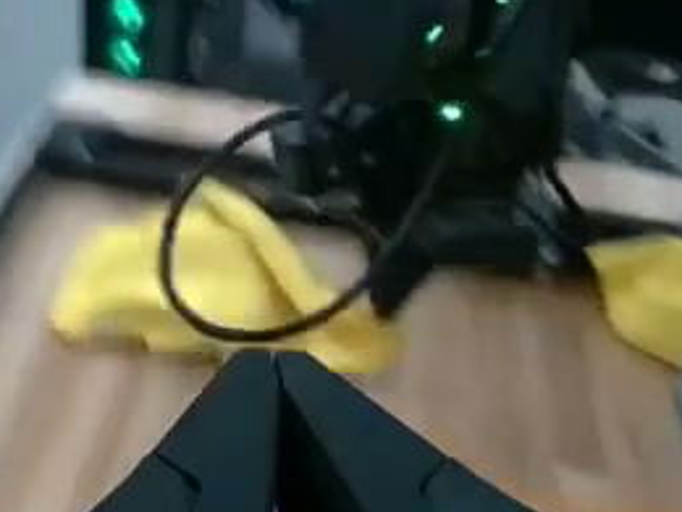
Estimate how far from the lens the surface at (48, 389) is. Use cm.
51.7 cm

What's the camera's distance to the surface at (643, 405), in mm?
608 mm

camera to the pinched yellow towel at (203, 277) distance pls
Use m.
0.579 m

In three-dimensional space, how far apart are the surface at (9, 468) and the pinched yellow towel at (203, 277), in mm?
182 mm

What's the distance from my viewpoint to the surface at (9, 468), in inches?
18.4 in

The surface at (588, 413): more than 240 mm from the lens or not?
Yes

